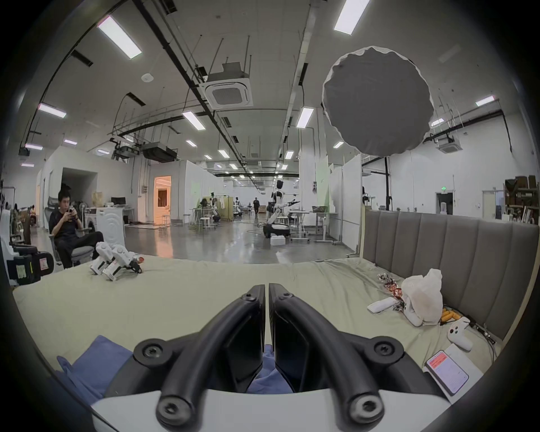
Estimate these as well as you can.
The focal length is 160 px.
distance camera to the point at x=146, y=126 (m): 3.86
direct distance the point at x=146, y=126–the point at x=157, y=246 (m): 4.23
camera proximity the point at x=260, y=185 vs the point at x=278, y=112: point at x=278, y=112
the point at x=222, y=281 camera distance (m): 0.73
